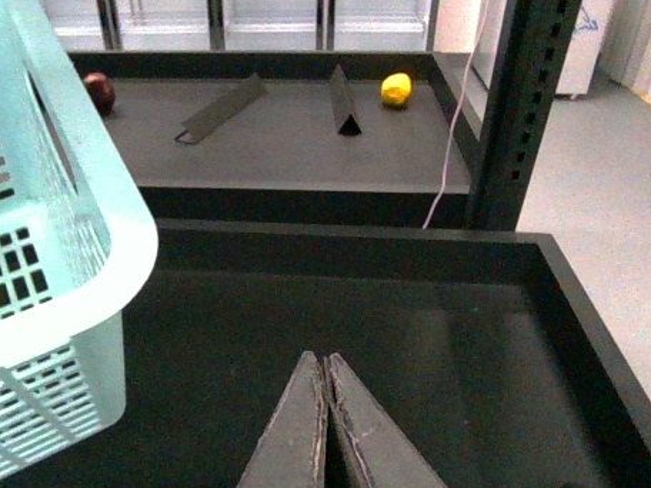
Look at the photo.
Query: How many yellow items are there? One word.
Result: One
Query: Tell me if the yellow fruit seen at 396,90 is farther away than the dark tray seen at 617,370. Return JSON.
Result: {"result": true}
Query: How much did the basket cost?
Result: Can't tell from the photo.
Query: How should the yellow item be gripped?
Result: Gently, around its sides.
